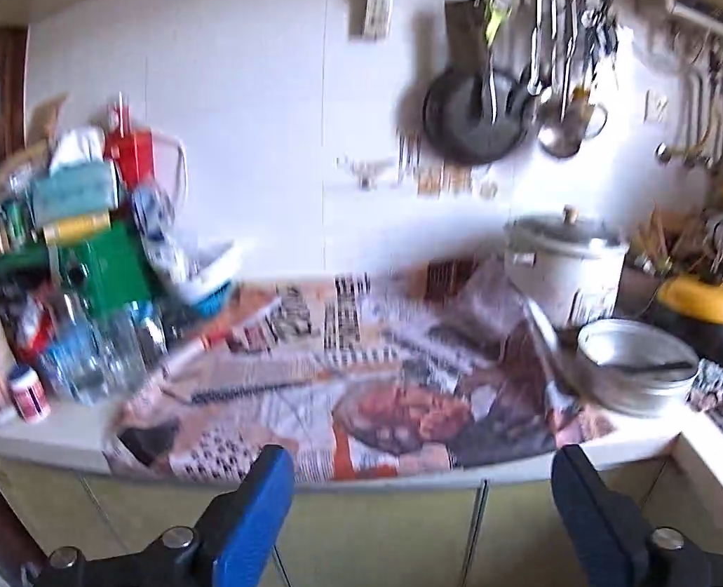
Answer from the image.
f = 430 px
Prompt: Quick one: depth of the wall at <376, 105>?
Response: about 862 millimeters

Prompt: Quick one: depth of the metal bowl at <637, 366>?
Response: about 610 millimeters

Prompt: Quick one: depth of the counter at <72, 436>?
Response: about 537 millimeters

Prompt: Quick one: depth of the rice cooker at <563, 268>?
Response: about 682 millimeters

Prompt: Quick one: depth of the yellow-lidded pot at <703, 310>?
Response: about 596 millimeters

Prompt: Quick one: depth of the surface at <357, 81>?
Response: about 842 millimeters

